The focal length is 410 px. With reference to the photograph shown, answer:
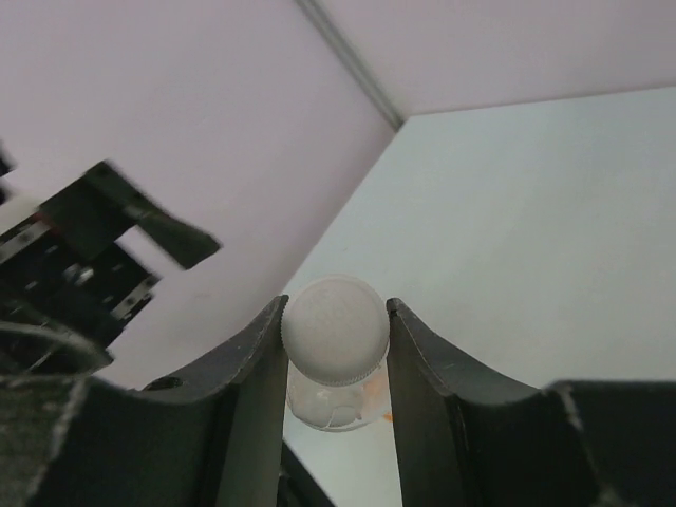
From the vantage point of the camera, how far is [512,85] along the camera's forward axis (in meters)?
0.732

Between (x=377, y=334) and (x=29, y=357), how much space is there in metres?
0.240

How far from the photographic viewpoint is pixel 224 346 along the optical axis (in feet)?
0.314

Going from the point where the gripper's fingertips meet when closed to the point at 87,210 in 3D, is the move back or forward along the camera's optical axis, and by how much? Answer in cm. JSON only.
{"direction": "forward", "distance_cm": 15.2}

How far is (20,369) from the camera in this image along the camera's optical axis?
0.821ft

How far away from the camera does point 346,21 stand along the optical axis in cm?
84.0

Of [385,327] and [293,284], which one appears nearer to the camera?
[385,327]

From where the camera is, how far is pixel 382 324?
0.404ft

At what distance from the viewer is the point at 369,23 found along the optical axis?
0.810 metres

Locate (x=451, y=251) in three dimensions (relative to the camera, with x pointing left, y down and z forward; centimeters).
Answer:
(-16.8, -0.7, 64.0)

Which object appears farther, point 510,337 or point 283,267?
point 283,267

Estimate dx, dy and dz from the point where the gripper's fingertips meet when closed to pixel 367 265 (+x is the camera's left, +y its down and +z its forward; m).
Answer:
(-0.045, 0.000, 0.603)

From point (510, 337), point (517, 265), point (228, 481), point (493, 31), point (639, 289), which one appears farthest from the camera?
point (493, 31)

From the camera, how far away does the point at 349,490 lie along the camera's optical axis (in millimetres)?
507

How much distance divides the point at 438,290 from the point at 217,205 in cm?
47.8

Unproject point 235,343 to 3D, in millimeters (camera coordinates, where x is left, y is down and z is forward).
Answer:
(25, 21, 98)

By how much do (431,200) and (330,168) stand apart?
0.296 metres

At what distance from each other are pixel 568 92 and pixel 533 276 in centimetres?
36.0

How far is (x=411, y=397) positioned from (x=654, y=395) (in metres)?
0.060

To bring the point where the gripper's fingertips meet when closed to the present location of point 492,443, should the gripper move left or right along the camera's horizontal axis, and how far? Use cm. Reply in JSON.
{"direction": "right", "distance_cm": 1.9}

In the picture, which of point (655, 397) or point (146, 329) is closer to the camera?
point (655, 397)

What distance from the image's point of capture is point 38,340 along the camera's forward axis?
0.242m

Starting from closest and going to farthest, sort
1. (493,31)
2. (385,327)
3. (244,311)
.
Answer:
(385,327) → (493,31) → (244,311)

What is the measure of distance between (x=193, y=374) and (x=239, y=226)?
81.3 centimetres

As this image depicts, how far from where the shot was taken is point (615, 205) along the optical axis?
0.507m

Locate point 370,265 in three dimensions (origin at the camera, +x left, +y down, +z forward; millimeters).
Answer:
(-49, 17, 746)

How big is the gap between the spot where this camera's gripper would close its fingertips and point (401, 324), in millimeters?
42
